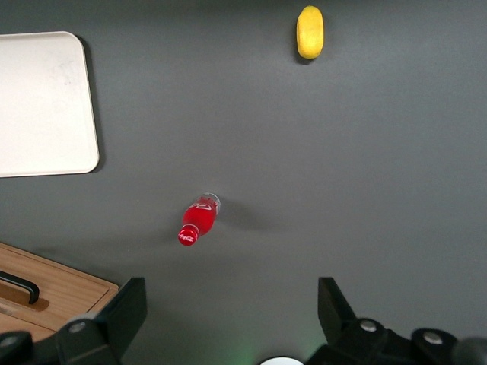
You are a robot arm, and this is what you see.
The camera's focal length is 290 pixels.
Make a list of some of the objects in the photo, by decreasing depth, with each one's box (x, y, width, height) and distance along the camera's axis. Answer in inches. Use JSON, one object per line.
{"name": "white tray", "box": [0, 32, 99, 145], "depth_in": 23.4}
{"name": "wooden drawer box", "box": [0, 243, 118, 98], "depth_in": 22.8}
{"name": "yellow mango", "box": [297, 5, 28, 54], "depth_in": 19.9}
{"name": "red Coca-Cola bottle", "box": [178, 193, 42, 53], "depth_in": 19.0}

